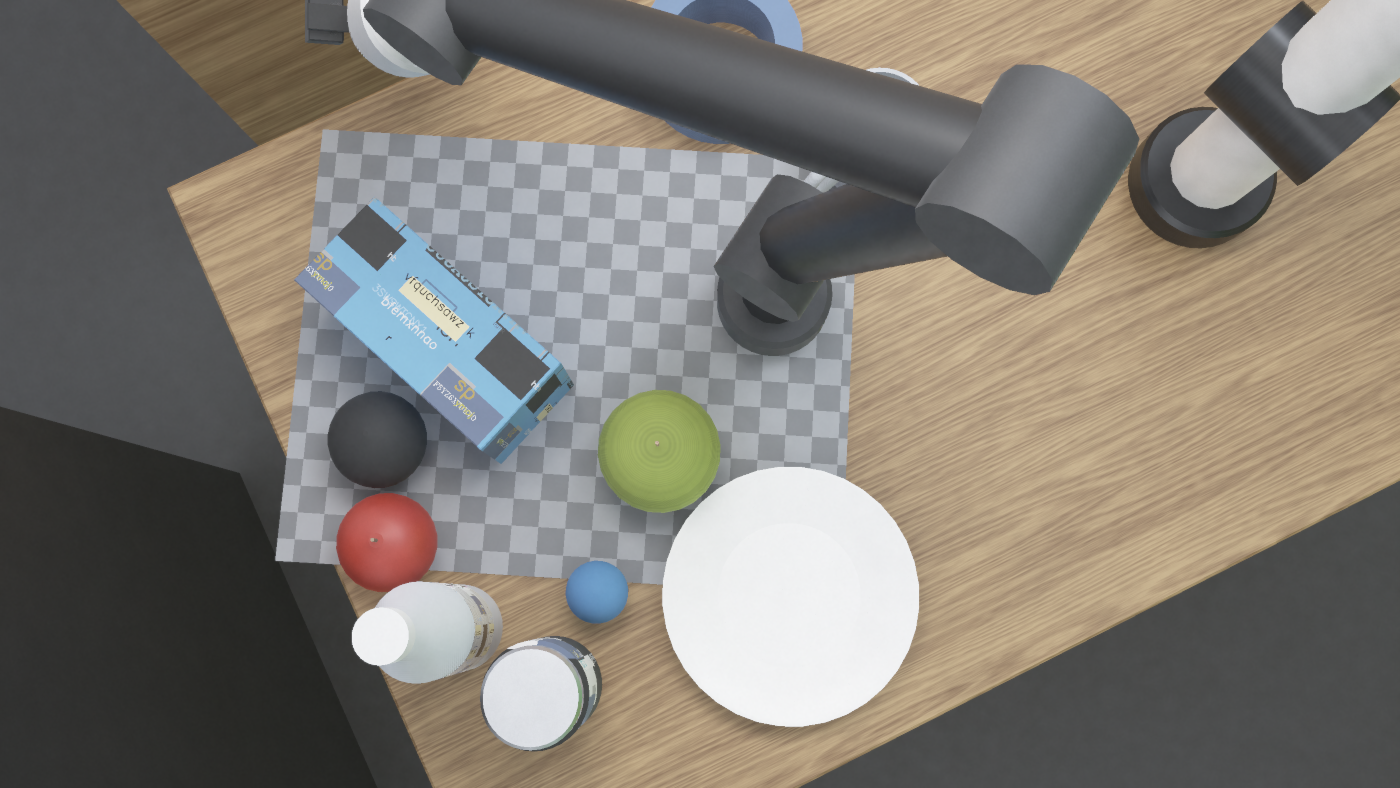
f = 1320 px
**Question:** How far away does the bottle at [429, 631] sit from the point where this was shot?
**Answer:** 74.3 cm

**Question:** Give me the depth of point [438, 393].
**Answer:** 85.4 cm

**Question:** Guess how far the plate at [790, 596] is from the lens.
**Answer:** 91.8 cm

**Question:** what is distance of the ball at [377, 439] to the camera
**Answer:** 87.3 cm

